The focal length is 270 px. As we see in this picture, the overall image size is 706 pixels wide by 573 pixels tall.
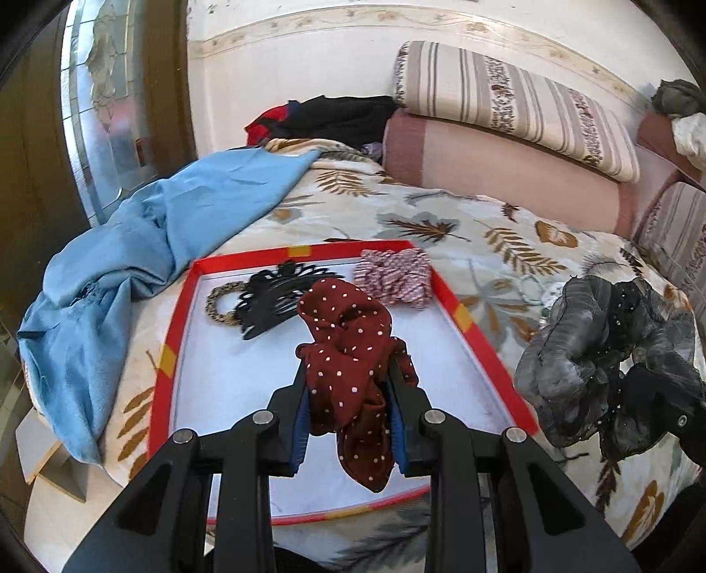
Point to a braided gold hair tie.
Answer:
(219,304)

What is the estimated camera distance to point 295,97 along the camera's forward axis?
0.785 metres

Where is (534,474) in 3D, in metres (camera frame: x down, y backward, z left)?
(0.048, -0.048, -0.049)

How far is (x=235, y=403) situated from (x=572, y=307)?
21.7cm

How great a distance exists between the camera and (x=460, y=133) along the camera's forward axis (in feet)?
1.764

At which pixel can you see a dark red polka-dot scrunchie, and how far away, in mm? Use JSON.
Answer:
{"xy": [349, 348], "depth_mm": 101}

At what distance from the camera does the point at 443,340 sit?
23.9cm

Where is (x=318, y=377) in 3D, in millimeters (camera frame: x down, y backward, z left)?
(29, -93, 12)

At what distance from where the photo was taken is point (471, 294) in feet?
0.975

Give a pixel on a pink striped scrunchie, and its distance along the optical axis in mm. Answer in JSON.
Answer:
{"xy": [395, 278], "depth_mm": 259}

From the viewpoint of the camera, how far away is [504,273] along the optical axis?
1.100ft

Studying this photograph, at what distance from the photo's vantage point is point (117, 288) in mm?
225

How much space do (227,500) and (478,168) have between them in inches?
28.19

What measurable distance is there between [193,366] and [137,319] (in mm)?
114

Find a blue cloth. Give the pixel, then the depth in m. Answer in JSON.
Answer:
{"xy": [146, 273], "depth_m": 0.250}

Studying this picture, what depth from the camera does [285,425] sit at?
0.076m

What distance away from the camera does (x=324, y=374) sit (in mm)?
93

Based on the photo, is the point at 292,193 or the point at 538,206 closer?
the point at 292,193

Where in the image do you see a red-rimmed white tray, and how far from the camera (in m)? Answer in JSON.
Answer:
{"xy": [221, 388], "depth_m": 0.187}

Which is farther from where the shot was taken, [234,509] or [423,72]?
[423,72]

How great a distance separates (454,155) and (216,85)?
1029 millimetres

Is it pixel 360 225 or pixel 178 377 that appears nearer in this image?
pixel 178 377
